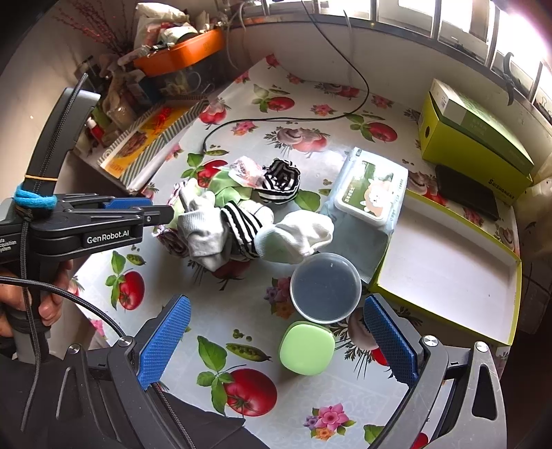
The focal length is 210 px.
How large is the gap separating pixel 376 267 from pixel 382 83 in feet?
1.517

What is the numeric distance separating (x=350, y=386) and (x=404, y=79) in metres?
0.599

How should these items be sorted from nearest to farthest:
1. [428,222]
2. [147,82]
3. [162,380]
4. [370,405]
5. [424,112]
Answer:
[370,405]
[162,380]
[428,222]
[424,112]
[147,82]

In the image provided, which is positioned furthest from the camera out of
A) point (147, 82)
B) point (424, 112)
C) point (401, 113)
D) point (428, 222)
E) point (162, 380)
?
point (147, 82)

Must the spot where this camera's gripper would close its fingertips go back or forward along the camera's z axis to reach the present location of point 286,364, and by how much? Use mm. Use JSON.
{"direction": "forward", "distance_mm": 38}

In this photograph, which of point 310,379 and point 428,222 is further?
point 428,222

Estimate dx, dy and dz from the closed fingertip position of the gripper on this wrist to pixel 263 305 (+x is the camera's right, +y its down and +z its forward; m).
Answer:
(-0.016, 0.051, 0.123)

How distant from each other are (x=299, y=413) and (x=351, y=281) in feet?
0.568

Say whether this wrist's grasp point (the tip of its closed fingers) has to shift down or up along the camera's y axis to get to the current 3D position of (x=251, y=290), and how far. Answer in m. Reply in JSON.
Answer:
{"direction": "down", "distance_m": 0.035}

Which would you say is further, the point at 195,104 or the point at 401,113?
the point at 195,104

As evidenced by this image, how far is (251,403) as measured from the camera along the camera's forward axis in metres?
0.197

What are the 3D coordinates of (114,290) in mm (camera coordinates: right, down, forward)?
(-286, 100, 288)

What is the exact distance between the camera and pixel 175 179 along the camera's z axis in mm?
376

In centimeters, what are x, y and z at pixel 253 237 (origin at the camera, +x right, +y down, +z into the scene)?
(-2.6, 0.3, 24.4)

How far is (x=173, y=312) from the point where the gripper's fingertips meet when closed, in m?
0.064

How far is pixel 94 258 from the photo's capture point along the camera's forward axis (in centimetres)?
30.7

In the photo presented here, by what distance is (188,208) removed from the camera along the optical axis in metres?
0.224

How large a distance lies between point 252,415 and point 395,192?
0.325 meters

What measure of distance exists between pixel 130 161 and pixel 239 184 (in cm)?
39.3

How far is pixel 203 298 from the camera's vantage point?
267mm

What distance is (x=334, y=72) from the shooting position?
1.377 ft

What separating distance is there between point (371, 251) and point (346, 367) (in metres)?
0.140

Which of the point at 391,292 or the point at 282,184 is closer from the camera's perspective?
the point at 391,292

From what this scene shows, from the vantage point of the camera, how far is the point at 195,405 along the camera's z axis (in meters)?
0.198

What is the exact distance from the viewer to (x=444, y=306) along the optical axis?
20.7 centimetres

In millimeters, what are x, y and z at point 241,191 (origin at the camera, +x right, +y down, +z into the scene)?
(-45, -57, 275)

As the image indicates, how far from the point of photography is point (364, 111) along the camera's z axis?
40.2cm
